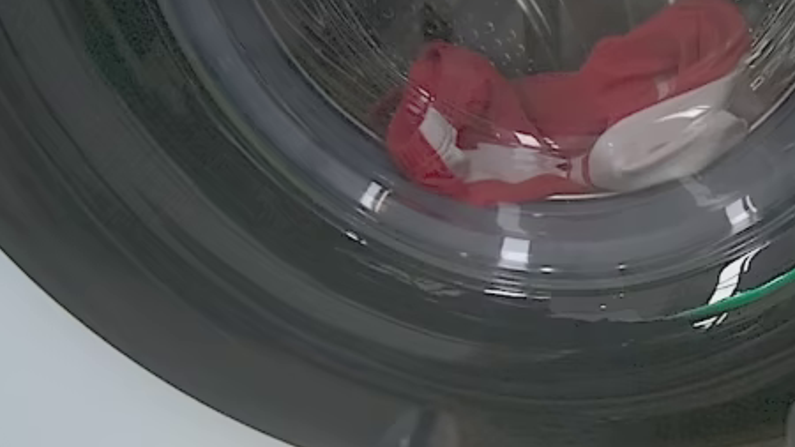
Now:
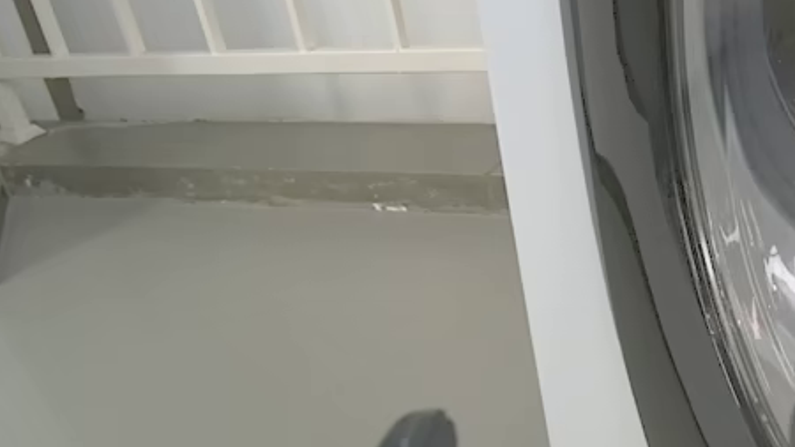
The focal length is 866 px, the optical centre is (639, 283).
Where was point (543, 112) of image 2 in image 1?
out of view
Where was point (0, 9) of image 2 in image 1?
out of view
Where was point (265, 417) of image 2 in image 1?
out of view
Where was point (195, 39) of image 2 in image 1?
out of view
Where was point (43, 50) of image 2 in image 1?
out of view
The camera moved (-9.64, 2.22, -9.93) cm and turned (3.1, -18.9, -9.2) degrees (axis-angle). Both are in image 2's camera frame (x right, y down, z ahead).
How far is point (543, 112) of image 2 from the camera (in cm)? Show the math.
In image 1: out of view, so can't triangulate
Estimated depth ≈ 48.6 cm
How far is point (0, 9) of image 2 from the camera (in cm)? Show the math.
In image 1: out of view, so can't triangulate
Estimated depth ≈ 151.7 cm
